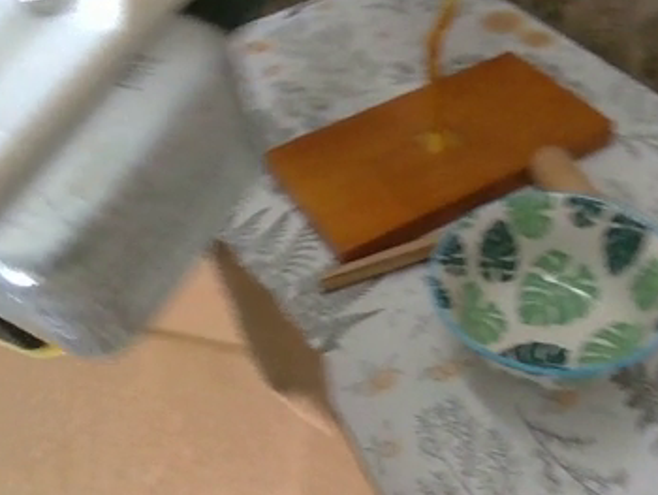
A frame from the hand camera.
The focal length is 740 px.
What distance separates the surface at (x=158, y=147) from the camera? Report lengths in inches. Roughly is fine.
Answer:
3 inches.
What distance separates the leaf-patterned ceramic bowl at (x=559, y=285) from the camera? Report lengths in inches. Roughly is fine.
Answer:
16 inches.
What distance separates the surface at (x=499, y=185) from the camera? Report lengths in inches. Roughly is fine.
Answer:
18 inches.
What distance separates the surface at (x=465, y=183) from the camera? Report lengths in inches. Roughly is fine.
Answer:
18 inches.
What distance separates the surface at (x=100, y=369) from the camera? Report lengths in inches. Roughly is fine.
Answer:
8 inches.
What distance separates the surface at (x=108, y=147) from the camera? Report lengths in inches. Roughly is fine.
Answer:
3 inches.
